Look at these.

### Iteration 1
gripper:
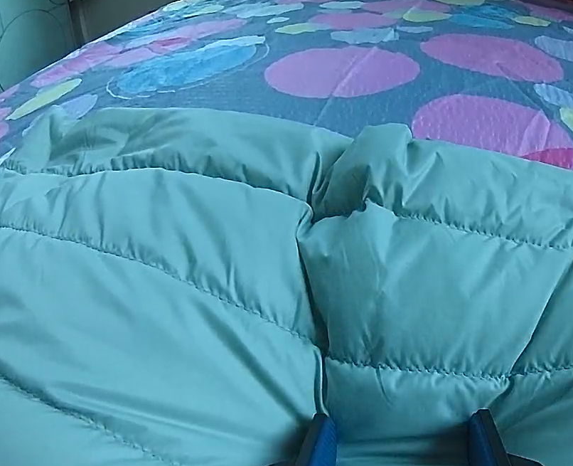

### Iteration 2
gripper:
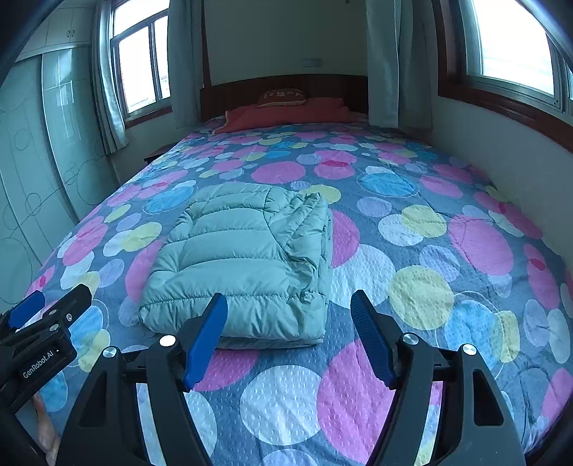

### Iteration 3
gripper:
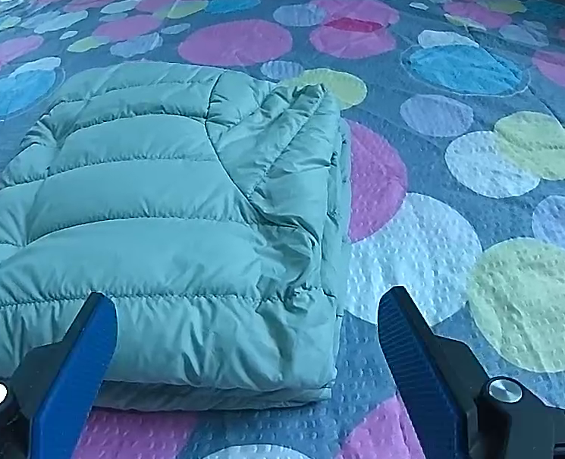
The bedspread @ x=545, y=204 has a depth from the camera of 0.334 metres.
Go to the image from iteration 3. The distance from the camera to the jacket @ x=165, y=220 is 0.230 metres.
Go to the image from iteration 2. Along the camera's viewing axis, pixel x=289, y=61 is 1.415 metres out.
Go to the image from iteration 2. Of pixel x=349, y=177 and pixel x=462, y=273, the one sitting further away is pixel x=349, y=177.
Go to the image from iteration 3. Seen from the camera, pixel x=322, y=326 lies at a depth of 0.209 metres.
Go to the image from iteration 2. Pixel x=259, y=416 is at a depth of 0.155 metres.
